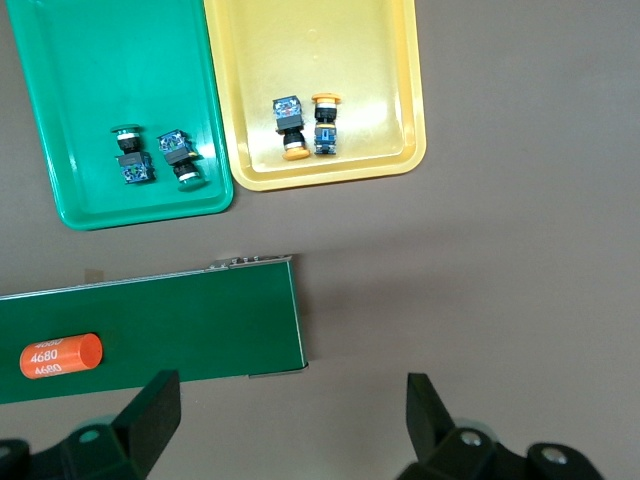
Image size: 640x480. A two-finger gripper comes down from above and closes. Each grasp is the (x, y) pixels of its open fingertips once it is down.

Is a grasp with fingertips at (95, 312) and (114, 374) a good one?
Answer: No

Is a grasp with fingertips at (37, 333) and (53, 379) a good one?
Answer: Yes

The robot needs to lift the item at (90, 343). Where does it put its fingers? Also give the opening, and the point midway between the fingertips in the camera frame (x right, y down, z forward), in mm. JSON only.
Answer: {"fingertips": [[56, 330], [70, 376]], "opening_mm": 66, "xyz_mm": [-350, 151, 517]}

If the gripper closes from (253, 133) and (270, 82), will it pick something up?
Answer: No

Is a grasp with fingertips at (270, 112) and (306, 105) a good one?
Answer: Yes

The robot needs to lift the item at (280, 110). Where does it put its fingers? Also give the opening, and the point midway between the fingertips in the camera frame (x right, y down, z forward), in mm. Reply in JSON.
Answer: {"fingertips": [[271, 125], [308, 120]], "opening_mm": 51, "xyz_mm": [-45, -163, 532]}

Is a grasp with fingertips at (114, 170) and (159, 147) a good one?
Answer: Yes

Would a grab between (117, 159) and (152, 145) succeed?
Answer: Yes

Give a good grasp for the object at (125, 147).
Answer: [[134, 120], [134, 185]]

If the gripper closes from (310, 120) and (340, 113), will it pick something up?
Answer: Yes

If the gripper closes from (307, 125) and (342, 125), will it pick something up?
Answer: Yes

